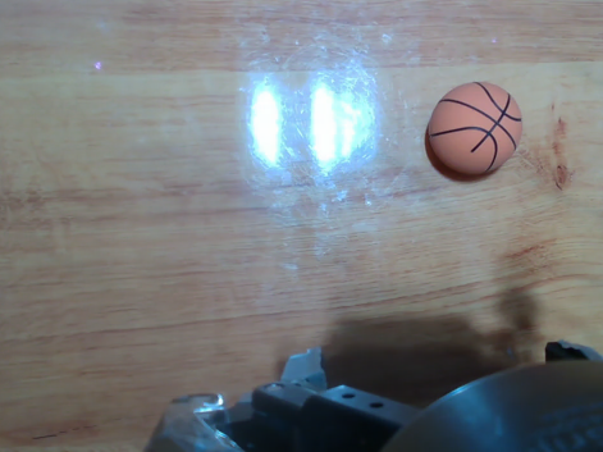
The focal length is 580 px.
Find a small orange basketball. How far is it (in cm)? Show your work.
Location: (476, 127)
Edge pixels: (429, 128), (521, 128)
Span in the image = 521 - 429 = 92 px
Real span ≈ 5.8 cm
Distance = focal length · real span / span in the image = 580 · 5.8 / 92 = 36.6 cm
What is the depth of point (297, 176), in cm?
42.5
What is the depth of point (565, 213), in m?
0.424
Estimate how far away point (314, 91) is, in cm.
42.3
